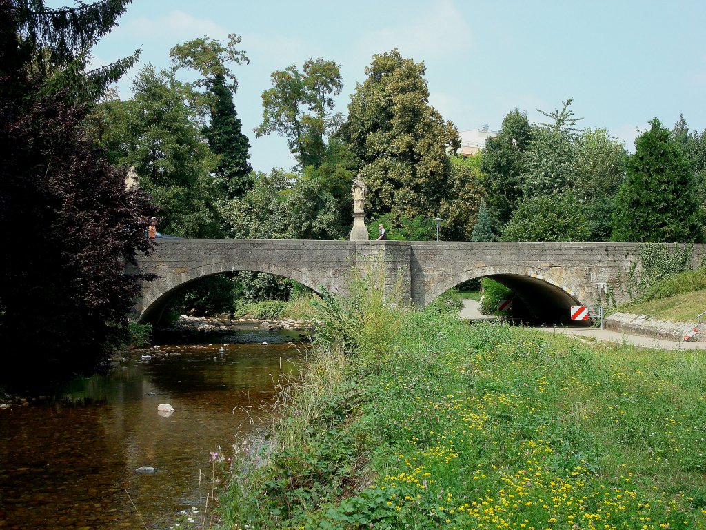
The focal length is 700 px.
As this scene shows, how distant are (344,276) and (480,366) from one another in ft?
32.1

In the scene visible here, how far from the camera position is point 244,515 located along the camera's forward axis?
211 inches

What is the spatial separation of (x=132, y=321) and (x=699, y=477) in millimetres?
14849

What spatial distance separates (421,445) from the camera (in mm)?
5871

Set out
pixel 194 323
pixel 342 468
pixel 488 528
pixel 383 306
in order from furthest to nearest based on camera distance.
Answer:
1. pixel 194 323
2. pixel 383 306
3. pixel 342 468
4. pixel 488 528

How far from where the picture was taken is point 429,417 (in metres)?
6.32

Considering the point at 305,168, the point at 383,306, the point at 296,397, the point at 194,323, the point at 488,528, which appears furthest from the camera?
the point at 305,168

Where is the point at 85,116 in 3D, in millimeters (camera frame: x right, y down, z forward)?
(-4731, -2625, 12281)

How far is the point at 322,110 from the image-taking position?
34375mm

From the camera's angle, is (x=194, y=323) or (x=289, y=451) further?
(x=194, y=323)

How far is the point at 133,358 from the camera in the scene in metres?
16.4

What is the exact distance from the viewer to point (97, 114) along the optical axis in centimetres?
2384

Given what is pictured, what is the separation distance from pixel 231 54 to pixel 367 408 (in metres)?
33.3

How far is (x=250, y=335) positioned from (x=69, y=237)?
1061 cm

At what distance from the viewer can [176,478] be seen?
7.42 m

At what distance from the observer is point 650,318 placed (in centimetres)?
1711

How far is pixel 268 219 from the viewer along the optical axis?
105 ft

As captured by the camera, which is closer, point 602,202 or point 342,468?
point 342,468

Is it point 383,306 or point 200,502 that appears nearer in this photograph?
point 200,502

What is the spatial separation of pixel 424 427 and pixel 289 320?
20.0 m

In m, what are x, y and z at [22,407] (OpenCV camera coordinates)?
(-5.12, 2.21, 10.77)

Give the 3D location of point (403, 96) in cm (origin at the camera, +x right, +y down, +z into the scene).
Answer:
(238, -790, 3259)

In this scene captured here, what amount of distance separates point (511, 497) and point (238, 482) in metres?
2.60
